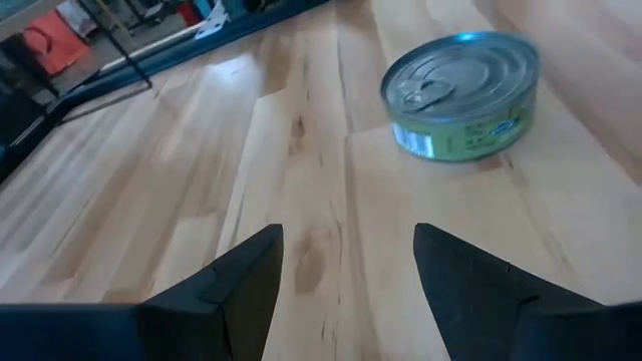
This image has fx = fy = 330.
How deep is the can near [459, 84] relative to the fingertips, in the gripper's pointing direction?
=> 92 millimeters
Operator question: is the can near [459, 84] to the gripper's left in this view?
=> No
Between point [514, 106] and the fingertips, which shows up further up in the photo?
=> Point [514, 106]
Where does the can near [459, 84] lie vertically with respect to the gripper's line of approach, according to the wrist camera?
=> Up: 45 millimeters
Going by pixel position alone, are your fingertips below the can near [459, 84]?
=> Yes
